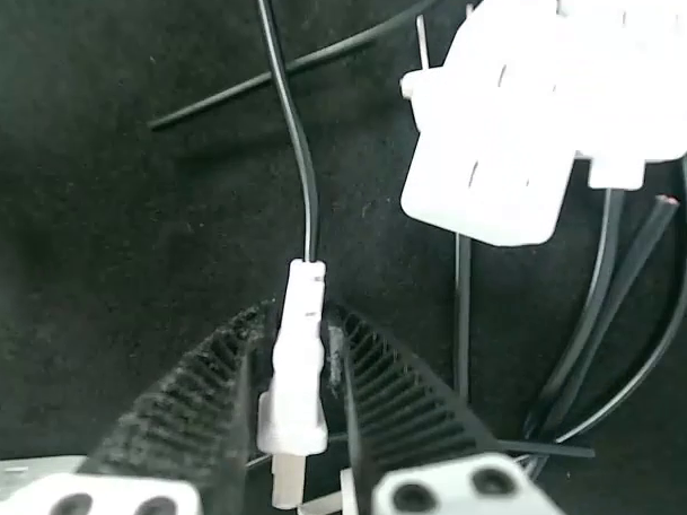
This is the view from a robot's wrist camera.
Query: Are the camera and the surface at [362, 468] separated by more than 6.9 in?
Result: No.
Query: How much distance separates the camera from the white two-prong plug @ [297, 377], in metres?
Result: 0.117 m.
